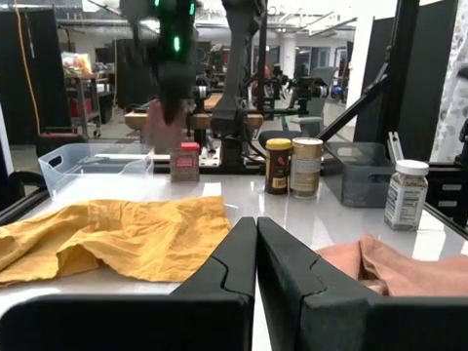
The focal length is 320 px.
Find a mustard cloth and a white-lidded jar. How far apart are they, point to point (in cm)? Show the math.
Mustard cloth: pixel (154, 239), depth ≈ 45.5 cm
White-lidded jar: pixel (408, 181), depth ≈ 47.7 cm
Difference across the image ≈ 38.8 cm
Depth difference = 47.7 − 45.5 = 2.2 cm
Straight-line distance = √(difference across the image² + depth difference²) = √(38.8² + 2.2²) = 38.9 cm
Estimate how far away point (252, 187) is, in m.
0.682
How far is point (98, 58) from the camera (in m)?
4.233
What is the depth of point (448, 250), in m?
0.453
